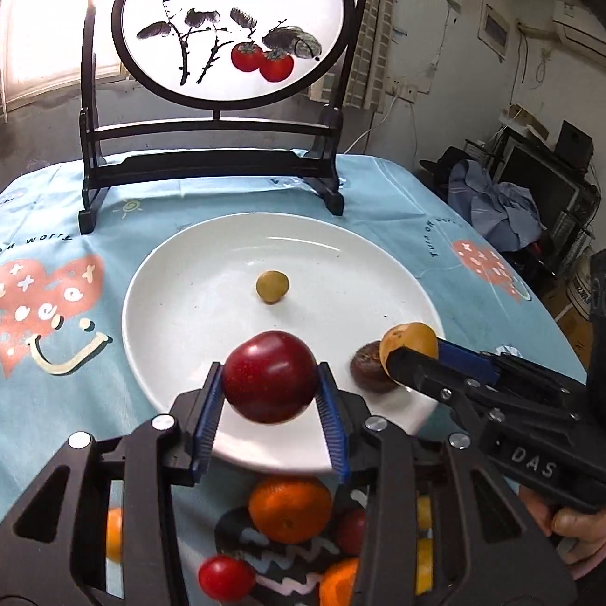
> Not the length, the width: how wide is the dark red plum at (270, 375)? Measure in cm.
3.7 cm
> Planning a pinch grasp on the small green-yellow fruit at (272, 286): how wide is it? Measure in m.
0.028 m
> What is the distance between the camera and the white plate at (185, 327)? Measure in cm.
21.6 cm
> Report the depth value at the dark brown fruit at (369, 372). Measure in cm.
18.6 cm
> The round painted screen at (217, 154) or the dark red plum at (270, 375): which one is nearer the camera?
the dark red plum
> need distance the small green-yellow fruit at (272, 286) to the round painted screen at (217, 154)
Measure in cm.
23.7 cm
